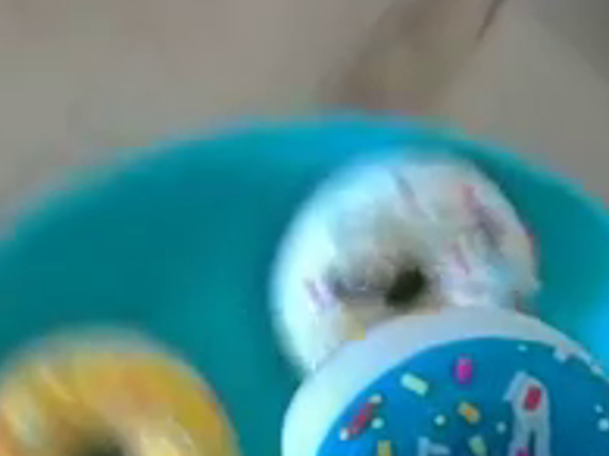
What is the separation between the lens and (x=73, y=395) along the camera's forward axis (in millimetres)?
194

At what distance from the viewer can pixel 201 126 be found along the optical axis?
0.762ft

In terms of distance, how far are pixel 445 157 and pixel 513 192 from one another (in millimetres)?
17

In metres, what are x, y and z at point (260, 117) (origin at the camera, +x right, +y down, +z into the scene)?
(-0.010, -0.025, 0.237)

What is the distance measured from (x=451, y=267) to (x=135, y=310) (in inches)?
2.56

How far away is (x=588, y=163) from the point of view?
264mm

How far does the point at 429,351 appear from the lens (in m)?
0.10

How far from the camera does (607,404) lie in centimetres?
10.9

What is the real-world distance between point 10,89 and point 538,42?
13.0 centimetres

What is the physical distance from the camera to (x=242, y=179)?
7.94 inches

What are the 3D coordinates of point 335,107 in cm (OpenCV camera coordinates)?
(0.7, -2.7, 24.3)

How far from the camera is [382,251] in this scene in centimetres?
20.2

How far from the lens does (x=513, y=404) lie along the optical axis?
10.4cm

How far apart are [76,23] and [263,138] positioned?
0.06 metres

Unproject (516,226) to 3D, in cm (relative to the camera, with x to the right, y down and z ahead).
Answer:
(4.3, 0.0, 20.9)

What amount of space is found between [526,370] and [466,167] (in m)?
0.10

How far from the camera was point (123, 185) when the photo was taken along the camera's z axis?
19.0 centimetres
